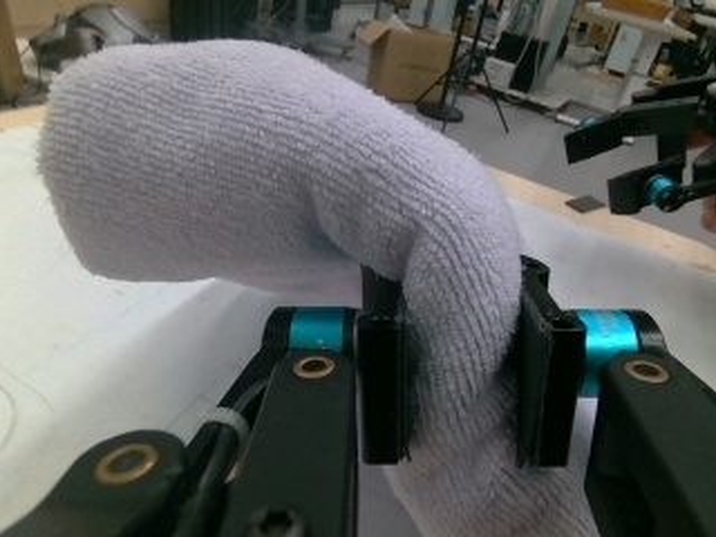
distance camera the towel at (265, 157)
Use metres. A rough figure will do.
about 0.09 m
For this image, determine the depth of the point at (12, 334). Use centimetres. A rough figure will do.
about 21 cm
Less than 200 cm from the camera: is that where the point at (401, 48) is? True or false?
false
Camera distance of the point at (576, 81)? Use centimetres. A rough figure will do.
about 381 cm
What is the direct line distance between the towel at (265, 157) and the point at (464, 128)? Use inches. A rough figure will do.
about 104 in
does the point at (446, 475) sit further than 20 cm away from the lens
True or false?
false
